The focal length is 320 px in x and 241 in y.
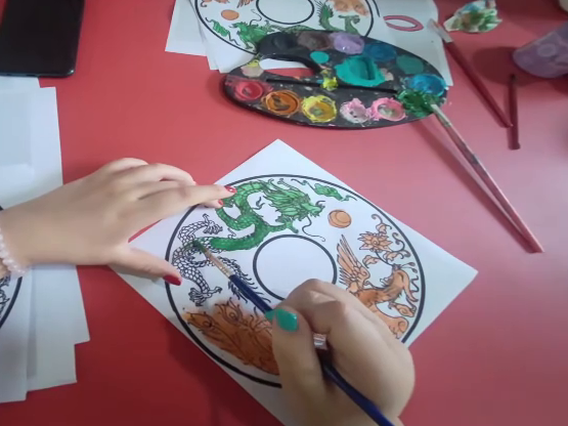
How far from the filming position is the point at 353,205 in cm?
30.7

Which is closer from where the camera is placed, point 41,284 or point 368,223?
point 41,284

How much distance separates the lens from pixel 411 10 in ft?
1.317

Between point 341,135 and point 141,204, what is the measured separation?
209 millimetres

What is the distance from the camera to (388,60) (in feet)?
1.182

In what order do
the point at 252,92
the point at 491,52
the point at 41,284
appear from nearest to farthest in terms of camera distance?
the point at 41,284 → the point at 252,92 → the point at 491,52

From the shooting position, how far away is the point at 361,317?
0.587ft

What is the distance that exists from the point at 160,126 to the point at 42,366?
0.799 ft

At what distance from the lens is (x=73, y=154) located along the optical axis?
21.7 centimetres

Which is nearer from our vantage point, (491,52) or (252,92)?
(252,92)

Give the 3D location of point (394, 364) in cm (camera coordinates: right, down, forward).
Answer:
(4.1, 8.3, 17.8)

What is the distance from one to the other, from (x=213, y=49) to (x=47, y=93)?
17.4 centimetres

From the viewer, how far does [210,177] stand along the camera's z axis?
0.261 m

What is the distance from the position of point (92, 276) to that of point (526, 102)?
468 millimetres

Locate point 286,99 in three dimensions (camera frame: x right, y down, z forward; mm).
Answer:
(4, -139, 303)

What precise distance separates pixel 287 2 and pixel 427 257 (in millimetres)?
358

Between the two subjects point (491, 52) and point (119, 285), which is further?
point (491, 52)

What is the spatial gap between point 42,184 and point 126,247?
9.8 cm

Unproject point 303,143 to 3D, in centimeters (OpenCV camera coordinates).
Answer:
(1.7, -8.2, 30.3)

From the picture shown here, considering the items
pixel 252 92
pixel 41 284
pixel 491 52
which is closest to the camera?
pixel 41 284

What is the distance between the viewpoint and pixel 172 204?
19.2 centimetres

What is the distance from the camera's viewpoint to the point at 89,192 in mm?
185

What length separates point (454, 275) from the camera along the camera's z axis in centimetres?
32.2
